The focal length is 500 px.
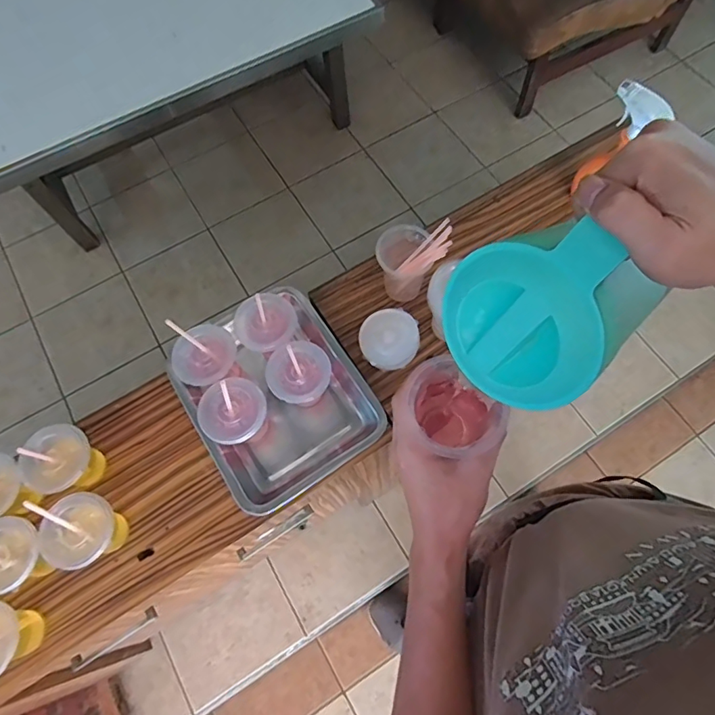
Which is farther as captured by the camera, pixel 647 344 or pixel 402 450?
pixel 647 344

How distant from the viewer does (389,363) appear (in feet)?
2.58

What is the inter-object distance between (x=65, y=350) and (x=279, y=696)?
1.11 metres

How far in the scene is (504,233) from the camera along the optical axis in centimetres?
89.4

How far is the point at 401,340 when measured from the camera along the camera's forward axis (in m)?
0.79

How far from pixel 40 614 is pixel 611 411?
4.218 feet

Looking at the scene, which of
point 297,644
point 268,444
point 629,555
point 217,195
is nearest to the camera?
point 629,555

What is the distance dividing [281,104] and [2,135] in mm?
838

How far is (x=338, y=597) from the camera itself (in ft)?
4.04

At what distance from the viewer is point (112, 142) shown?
1365 millimetres

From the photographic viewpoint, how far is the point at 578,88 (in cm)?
179.7

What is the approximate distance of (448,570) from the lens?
15.86 inches

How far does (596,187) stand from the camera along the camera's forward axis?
274 millimetres

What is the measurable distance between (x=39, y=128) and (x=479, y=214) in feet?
3.47

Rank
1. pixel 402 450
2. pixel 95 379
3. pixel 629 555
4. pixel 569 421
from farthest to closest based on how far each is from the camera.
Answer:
pixel 95 379, pixel 569 421, pixel 402 450, pixel 629 555

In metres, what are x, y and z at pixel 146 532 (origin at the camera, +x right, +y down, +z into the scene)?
(-0.306, 0.254, 0.745)

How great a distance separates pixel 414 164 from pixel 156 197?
0.87 metres

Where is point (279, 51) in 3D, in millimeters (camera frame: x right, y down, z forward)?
(-201, -797, 1306)

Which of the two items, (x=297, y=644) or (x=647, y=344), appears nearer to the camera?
(x=297, y=644)

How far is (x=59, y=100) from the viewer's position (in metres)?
1.21

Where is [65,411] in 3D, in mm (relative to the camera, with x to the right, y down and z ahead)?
(-813, 151, 1436)

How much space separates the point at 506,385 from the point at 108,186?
1797 millimetres

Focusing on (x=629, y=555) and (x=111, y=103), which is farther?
(x=111, y=103)
